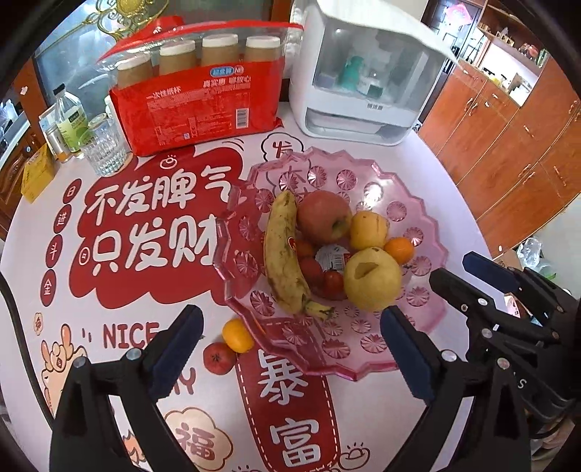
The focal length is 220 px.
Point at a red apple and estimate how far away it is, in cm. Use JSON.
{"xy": [323, 215], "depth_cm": 24.7}
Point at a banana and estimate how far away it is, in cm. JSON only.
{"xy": [291, 292], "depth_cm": 20.1}
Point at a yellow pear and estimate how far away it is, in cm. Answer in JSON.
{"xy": [372, 276], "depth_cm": 21.7}
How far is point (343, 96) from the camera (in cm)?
29.7
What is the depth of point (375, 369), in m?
0.167
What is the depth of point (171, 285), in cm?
24.5
